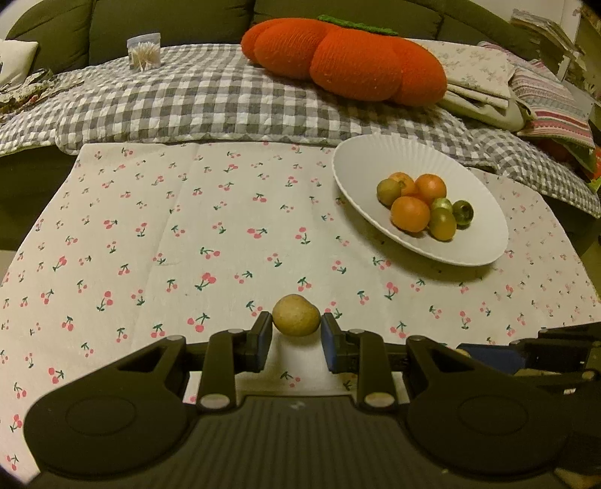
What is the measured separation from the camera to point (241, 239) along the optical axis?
0.248 m

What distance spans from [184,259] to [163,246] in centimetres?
2.7

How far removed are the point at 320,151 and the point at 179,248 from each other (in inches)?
8.89

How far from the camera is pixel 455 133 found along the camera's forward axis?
0.404m

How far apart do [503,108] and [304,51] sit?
47.9 cm

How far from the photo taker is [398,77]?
32.2 centimetres

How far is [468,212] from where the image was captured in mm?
259

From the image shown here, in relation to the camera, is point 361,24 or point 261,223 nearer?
point 261,223

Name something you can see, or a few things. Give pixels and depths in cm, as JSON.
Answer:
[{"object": "grey checked blanket", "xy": [195, 102], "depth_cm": 32.8}, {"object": "big orange cushion", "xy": [349, 60], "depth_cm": 30.1}, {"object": "cherry-print cloth", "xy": [188, 233], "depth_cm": 24.4}, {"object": "small tan fruit", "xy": [296, 315], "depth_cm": 15.0}]

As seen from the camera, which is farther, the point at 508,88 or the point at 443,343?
the point at 508,88

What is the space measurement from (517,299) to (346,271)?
20.6 cm

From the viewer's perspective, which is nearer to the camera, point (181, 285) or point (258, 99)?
point (181, 285)

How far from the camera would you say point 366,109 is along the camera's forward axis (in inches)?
14.77

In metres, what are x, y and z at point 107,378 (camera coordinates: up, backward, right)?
(-0.035, -0.059, -0.053)

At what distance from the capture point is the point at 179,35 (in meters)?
0.595

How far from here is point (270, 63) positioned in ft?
1.115

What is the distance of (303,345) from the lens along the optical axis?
19.1 centimetres

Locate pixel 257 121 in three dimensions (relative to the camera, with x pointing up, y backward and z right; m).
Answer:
(0.173, -0.339, -0.053)
